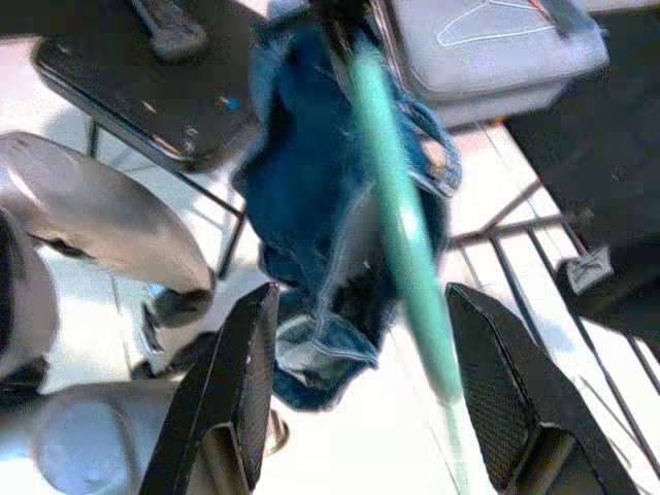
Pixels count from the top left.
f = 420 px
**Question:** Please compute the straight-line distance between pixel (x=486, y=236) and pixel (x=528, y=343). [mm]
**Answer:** About 1036 mm.

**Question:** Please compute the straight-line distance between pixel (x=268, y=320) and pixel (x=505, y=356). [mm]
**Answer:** About 50 mm.

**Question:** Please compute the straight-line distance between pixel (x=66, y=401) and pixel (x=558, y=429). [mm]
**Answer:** About 296 mm.

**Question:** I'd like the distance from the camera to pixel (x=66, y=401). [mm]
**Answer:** About 266 mm.

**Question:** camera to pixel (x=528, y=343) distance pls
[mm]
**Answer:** About 81 mm.

